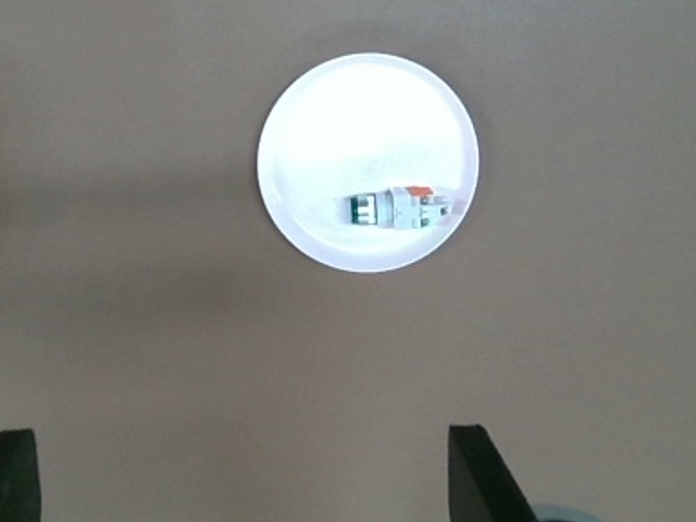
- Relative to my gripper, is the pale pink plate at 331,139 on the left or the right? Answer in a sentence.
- To grasp the pale pink plate at 331,139, the jaws have to slide right.
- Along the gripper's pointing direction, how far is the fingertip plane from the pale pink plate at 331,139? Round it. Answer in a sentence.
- Projected onto the approach axis, the distance from the fingertips to the pale pink plate at 331,139 comes to 44 cm.
